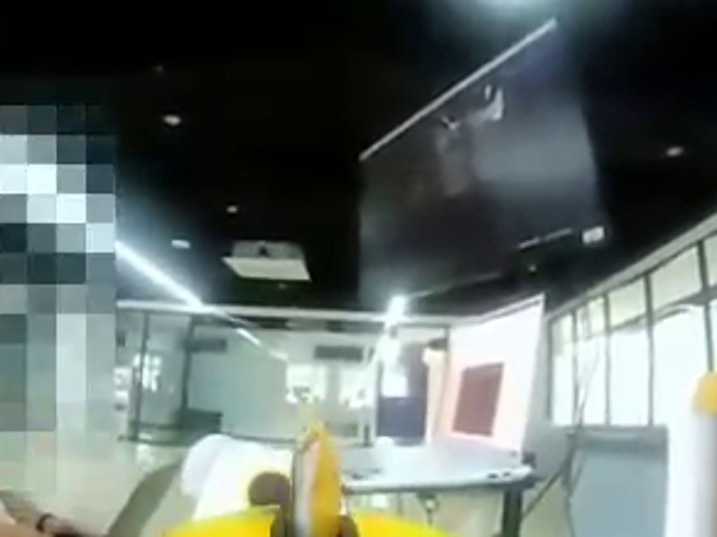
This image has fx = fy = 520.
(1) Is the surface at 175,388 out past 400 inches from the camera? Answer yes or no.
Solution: No.
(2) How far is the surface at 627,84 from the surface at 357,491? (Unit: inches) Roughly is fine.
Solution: About 103 inches.
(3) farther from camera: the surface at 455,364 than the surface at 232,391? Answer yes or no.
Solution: No.
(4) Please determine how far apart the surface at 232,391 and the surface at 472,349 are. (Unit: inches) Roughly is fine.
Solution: About 157 inches.
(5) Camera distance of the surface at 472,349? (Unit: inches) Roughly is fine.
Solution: About 35 inches.
